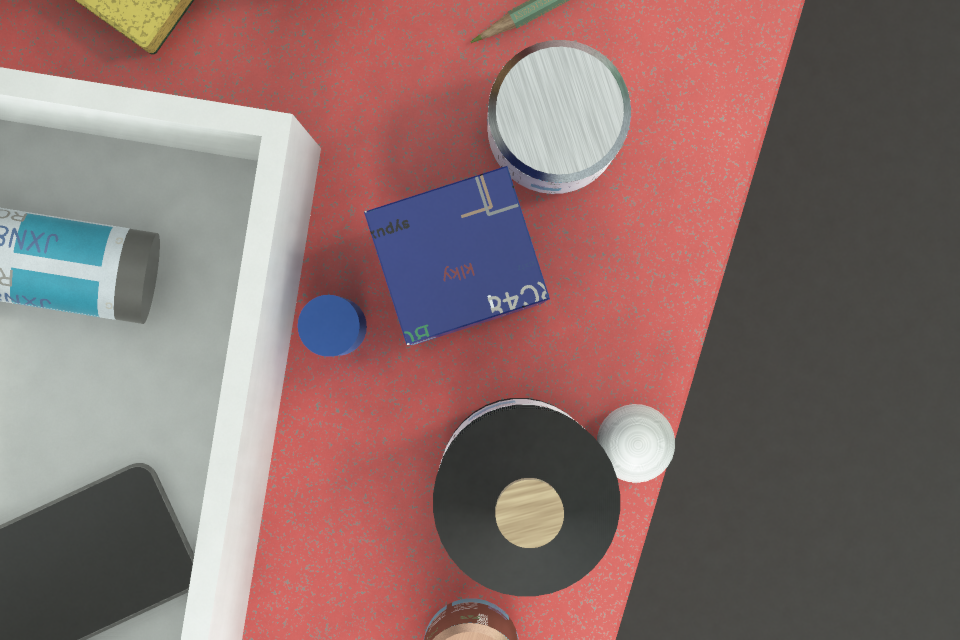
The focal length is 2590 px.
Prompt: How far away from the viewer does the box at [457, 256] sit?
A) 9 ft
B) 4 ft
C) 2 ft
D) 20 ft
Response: B

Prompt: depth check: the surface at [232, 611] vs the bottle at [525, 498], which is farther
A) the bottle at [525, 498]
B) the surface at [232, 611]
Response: B

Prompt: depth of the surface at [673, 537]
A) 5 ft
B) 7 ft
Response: B

